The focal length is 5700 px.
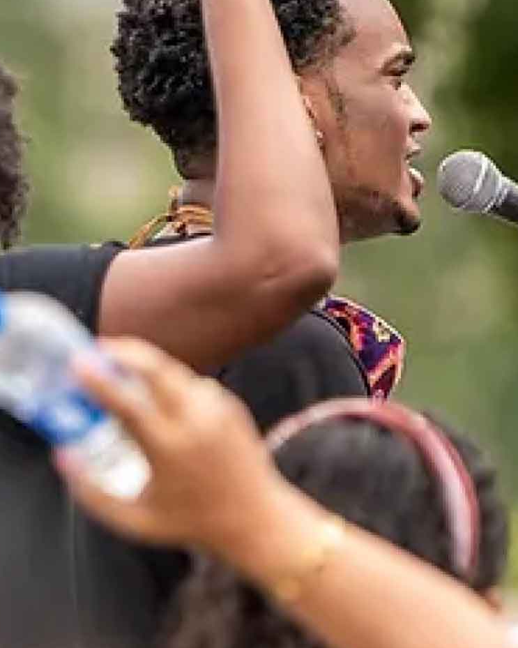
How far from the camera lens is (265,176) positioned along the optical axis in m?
5.37

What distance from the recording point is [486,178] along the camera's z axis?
6354mm

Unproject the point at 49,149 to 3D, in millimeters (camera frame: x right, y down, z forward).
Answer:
(-1321, -1097, 35917)

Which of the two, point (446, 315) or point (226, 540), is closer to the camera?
point (226, 540)

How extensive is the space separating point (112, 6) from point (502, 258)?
1963 cm

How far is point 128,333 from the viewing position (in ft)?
17.9

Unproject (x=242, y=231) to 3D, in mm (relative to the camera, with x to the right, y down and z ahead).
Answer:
(-15, -86, 5336)

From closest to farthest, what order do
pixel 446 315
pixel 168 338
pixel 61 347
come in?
pixel 61 347
pixel 168 338
pixel 446 315

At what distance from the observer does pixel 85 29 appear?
41.8 meters

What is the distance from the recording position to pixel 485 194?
637cm

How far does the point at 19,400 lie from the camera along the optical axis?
13.9 ft

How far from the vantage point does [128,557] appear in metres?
5.89

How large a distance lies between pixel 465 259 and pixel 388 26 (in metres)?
28.1

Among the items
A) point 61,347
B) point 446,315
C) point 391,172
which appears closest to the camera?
point 61,347

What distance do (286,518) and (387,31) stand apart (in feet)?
8.23

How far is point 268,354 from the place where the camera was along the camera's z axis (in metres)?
6.10

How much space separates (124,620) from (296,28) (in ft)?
3.10

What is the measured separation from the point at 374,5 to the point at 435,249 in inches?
1113

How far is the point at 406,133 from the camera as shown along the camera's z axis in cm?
666

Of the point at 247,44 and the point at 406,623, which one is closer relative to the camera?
the point at 406,623

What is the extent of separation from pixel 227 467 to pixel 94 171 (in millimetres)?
39030

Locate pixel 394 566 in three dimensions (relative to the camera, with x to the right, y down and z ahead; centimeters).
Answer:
(10, 18, 424)
